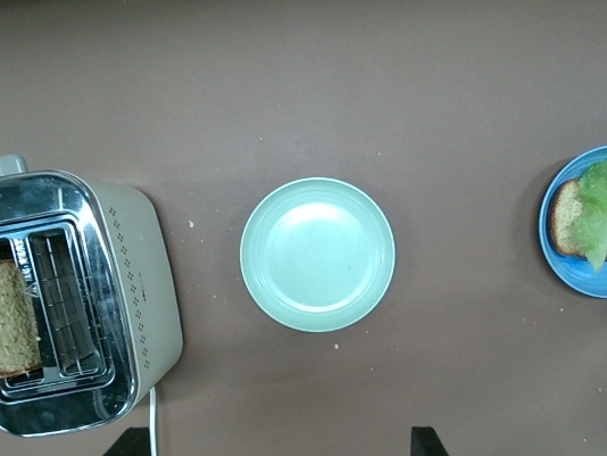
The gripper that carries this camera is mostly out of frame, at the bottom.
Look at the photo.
Question: If I'm the end effector, what's the offset to the toaster seen at (83, 239) from my fingertips, in inches? Use signs: + is right and up and forward.
Answer: -7.8, 2.7, 9.6

Question: Using the camera on my hand, how far up or down is the blue plate seen at (318, 247) from where I point, in inches? Use signs: + is up.
Answer: 2.2

Question: What advance is still needed to bring the fingertips level with the blue plate seen at (318, 247), in inches?
Answer: 16.6

Question: Where does the blue plate seen at (318, 247) sit, left or right, with respect to the gripper?
Answer: right

